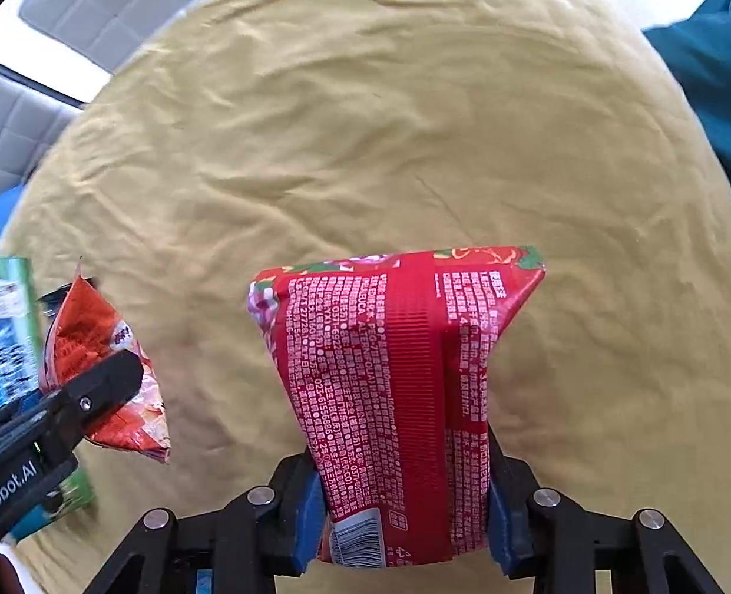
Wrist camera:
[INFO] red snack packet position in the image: (400, 394)
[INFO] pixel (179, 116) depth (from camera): 18.6 cm
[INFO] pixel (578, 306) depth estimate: 13.1 cm
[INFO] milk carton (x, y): no milk carton in this image
